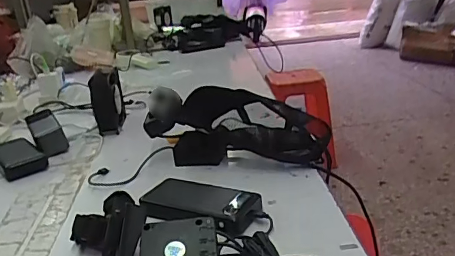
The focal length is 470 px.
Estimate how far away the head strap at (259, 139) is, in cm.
79.6
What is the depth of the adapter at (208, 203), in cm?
61.9
